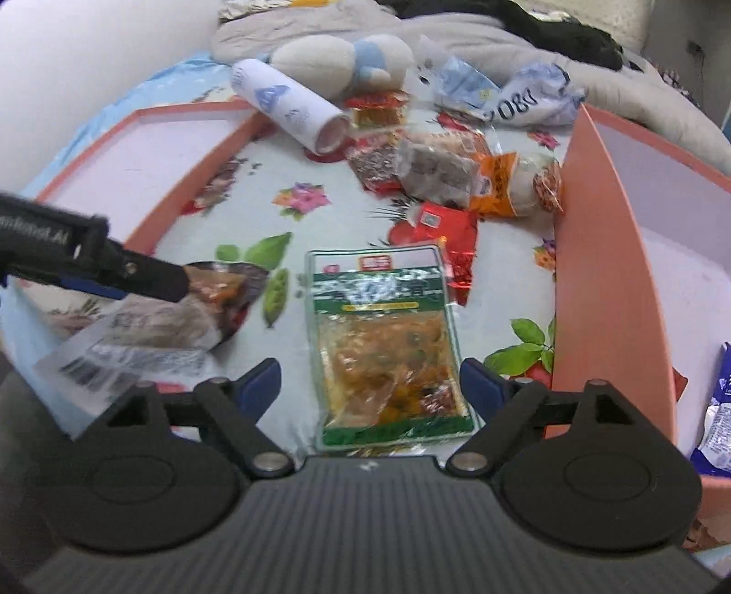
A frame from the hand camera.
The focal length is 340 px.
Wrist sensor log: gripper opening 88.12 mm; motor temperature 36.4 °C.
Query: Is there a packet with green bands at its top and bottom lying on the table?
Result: Yes, there is.
Query: Can you tell how far the spot @ (594, 273) is from the camera? Give it in cm.
Result: 18.1 cm
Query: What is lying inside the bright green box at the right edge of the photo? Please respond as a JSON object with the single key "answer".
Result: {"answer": "The box at the right edge is pink rather than bright green; a blue packet is lying inside it."}
Query: How far into the scene is the spot @ (216, 289), counting from the camera? Give it in cm.
Result: 22.9 cm
Query: I want to know how far the spot at (246, 16) is from the camera. Give it in cm.
Result: 129.1 cm
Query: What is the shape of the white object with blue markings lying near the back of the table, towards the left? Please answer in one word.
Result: Cylinder
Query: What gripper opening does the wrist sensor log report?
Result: 88.12 mm
